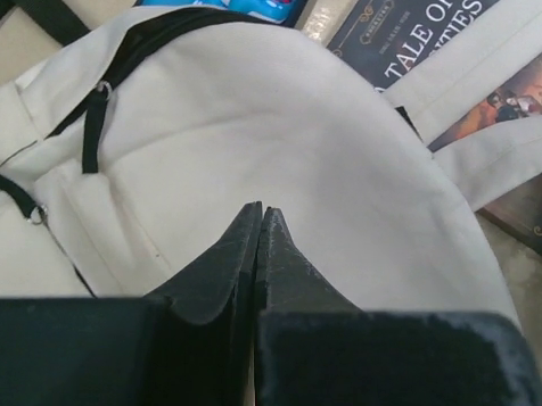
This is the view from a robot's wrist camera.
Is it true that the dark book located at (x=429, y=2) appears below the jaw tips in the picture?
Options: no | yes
no

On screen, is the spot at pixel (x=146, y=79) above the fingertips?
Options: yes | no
yes

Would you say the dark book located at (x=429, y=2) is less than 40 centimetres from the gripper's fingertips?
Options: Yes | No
Yes

